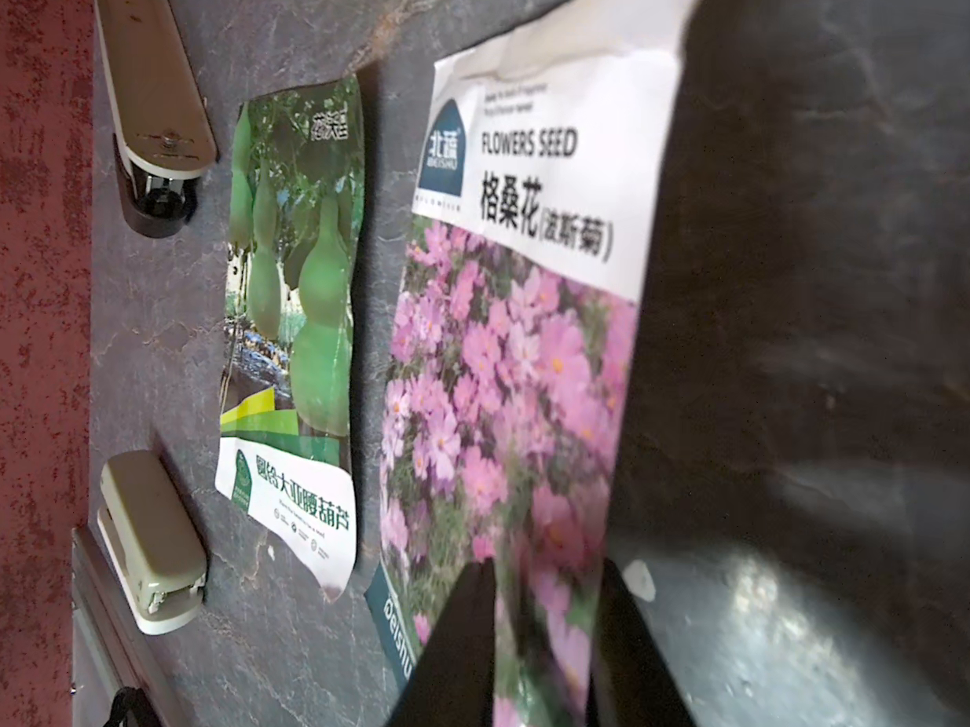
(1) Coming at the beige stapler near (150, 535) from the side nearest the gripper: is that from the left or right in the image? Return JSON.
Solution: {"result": "right"}
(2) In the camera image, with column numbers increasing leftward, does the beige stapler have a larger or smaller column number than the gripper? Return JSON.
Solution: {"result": "larger"}
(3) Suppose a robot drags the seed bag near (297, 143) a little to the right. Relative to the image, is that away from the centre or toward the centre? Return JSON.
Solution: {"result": "toward the centre"}
